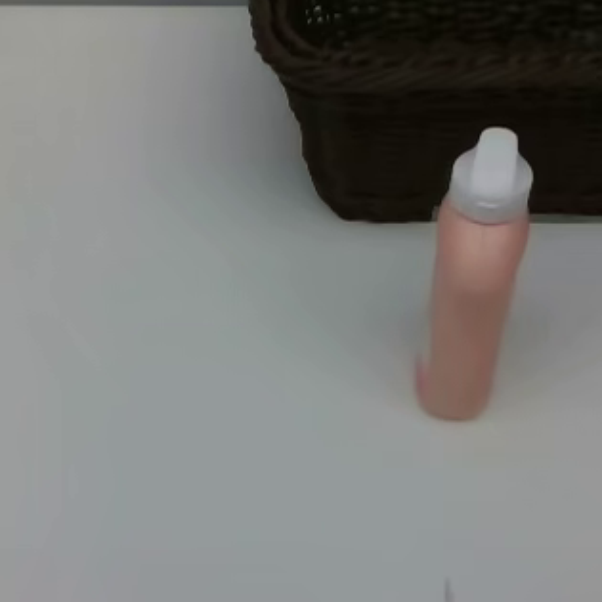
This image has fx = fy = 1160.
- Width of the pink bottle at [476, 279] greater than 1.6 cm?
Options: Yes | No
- Yes
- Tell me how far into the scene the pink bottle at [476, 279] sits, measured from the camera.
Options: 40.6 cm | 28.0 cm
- 40.6 cm
